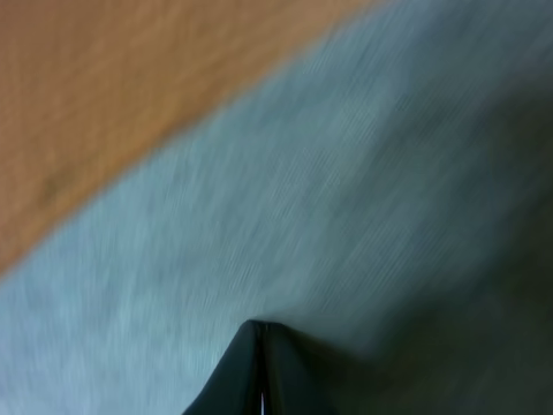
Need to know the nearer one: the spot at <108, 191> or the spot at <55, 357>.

The spot at <108, 191>

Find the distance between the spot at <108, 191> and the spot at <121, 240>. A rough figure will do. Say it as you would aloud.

Sixteen millimetres

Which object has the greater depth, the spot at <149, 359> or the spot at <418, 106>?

The spot at <149, 359>

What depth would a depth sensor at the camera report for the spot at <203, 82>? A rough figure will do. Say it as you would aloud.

Ninety-seven millimetres

